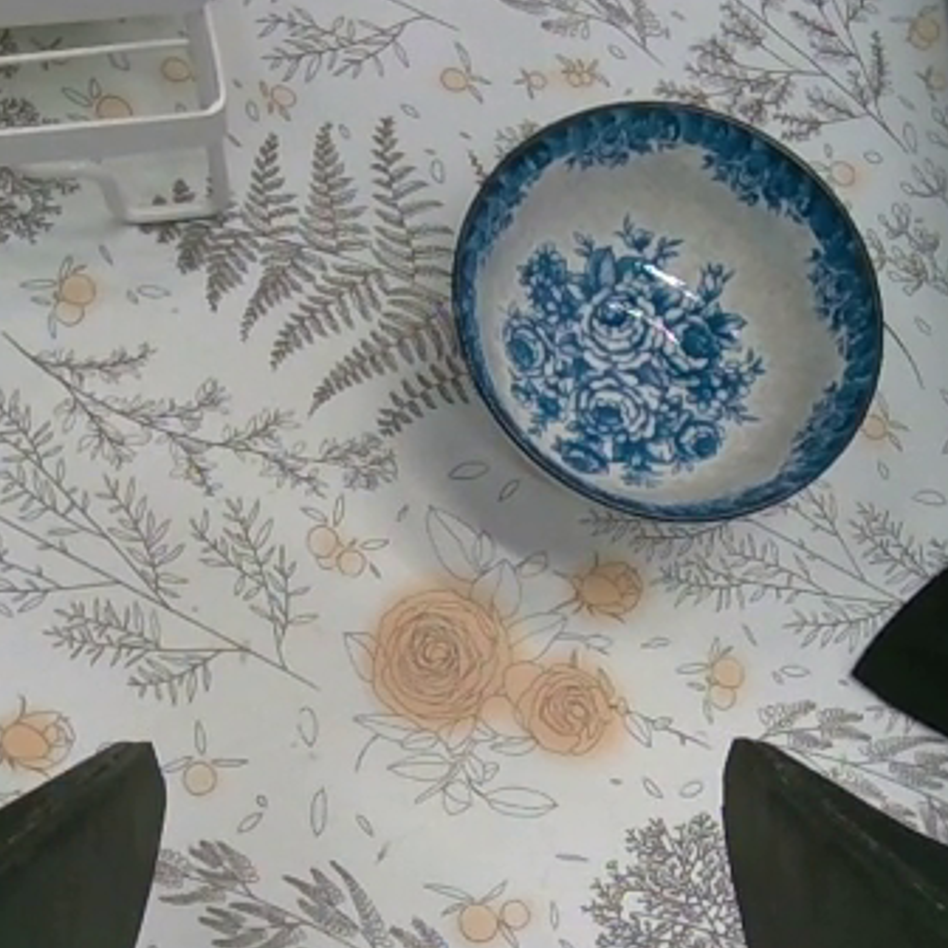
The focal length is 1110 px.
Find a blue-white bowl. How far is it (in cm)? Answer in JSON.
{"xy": [664, 286], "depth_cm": 34.1}
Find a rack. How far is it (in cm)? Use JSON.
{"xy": [105, 12], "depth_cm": 23.8}
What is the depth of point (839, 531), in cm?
35.1
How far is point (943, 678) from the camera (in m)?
0.342
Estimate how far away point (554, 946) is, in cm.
31.8
